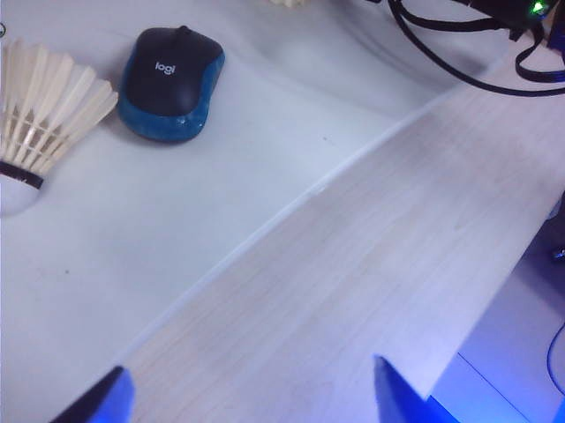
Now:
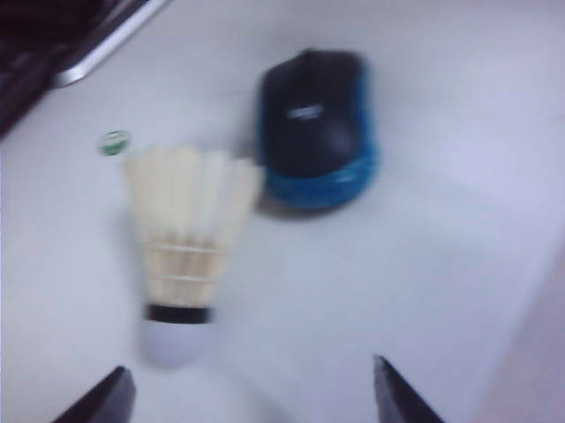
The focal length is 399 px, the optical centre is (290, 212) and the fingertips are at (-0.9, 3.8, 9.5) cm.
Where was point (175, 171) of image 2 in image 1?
[50, 69]
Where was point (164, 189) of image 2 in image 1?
[36, 79]
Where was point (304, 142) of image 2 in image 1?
[157, 88]
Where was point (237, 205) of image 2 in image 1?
[89, 112]
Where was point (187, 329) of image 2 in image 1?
[25, 187]
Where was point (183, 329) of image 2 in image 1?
[21, 186]
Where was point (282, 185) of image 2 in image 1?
[128, 111]
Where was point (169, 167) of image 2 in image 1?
[46, 64]
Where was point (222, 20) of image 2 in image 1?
out of view
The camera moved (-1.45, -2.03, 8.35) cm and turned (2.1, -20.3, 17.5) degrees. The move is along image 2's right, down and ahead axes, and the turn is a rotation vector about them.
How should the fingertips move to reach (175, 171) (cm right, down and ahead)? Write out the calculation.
In image 1: (50, 69)
Lens distortion: small
With the camera's turn undone = (50, 69) rotated by (-2.1, 20.3, -17.5) degrees = (190, 151)
Disparity in y = 151 - 171 = -20 px
Pixels from centre = 151 - 212 = -61 px
Depth = (focal length · move down - pixels from centre · move ahead) / disparity = (399 · (-2.03) - (-61) · 8.35) / (-20) = (-809.97 - (-509.35)) / (-20) = -300.62 / (-20) = 15.0 cm
Right of the camera = (x - centre x) · depth / focal length = (175 - 290) · 15.0 / 399 = -4.3 cm
Down from the camera = (y - centre y) · depth / focal length = (171 - 212) · 15.0 / 399 = -1.5 cm
From the fingertips = (right, down, depth) - fingertips = (-4.3, -1.5, 15.0) - (-0.9, 3.8, 9.5) = (-3.4, -5.3, 5.5) cm
If I closed now, would that point be between the fingertips? no
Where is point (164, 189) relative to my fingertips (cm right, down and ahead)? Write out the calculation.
In image 1: (36, 79)
Lens distortion: small
With the camera's turn undone = (36, 79) rotated by (-2.1, 20.3, -17.5) degrees = (183, 163)
Disparity in y = 163 - 189 = -26 px
Pixels from centre = 163 - 212 = -49 px
Depth = (focal length · move down - pixels from centre · move ahead) / disparity = (399 · (-2.03) - (-49) · 8.35) / (-26) = (-809.97 - (-409.15)) / (-26) = -400.82 / (-26) = 15.4 cm
Right of the camera = (x - centre x) · depth / focal length = (164 - 290) · 15.4 / 399 = -4.9 cm
Down from the camera = (y - centre y) · depth / focal length = (189 - 212) · 15.4 / 399 = -0.9 cm
From the fingertips = (right, down, depth) - fingertips = (-4.9, -0.9, 15.4) - (-0.9, 3.8, 9.5) = (-4.0, -4.7, 5.9) cm
If I closed now, would that point be between the fingertips? no
